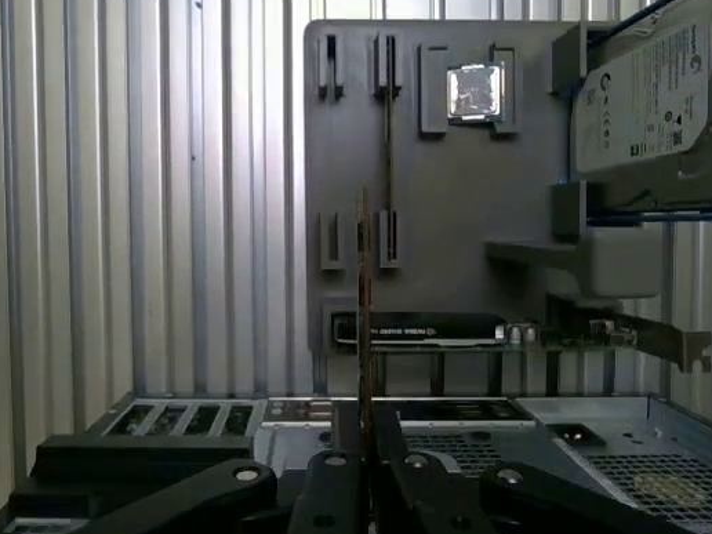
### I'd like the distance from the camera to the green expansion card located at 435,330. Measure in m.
It's about 0.287 meters away.

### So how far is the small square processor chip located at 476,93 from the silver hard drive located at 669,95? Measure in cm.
Roughly 11.1 centimeters.

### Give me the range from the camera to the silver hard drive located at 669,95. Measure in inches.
Maybe 10.4 inches.

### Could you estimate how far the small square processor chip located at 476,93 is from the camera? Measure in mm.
It's 342 millimeters away.

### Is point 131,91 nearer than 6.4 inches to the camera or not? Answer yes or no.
No.

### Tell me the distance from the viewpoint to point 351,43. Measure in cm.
The camera is 34.0 centimeters from point 351,43.

